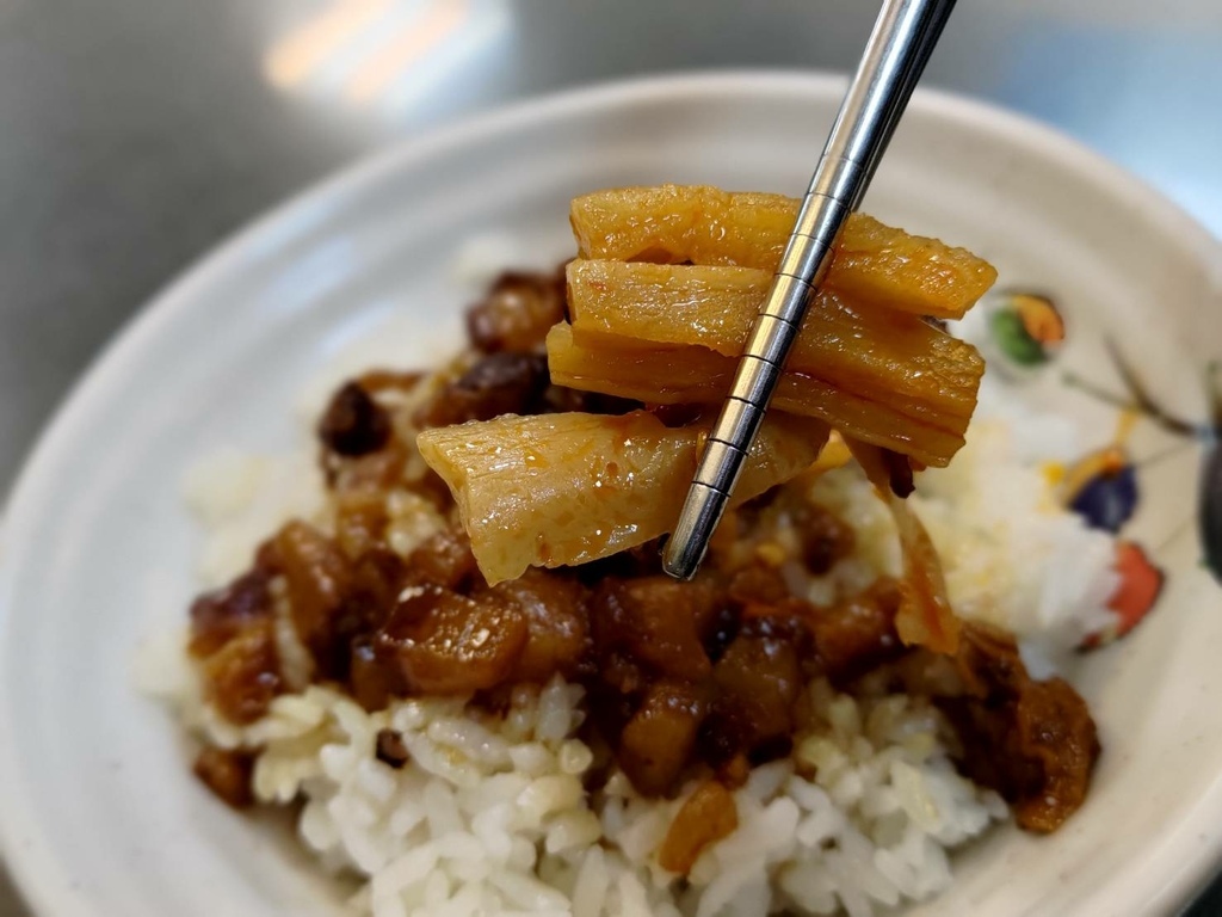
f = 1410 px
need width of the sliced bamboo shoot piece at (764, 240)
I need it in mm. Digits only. 8
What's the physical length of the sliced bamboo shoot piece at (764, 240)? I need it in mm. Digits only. 48
